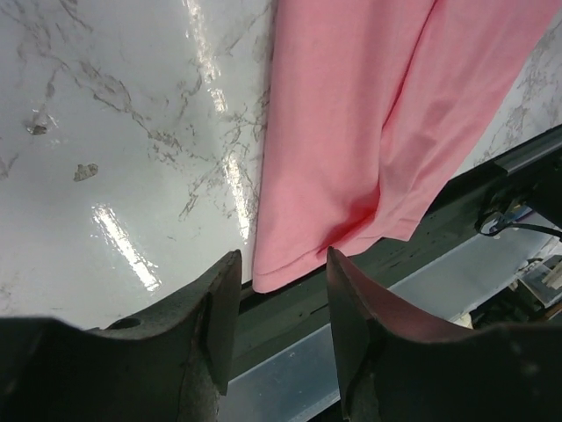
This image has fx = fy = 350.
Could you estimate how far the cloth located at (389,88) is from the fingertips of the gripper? 4.6 inches
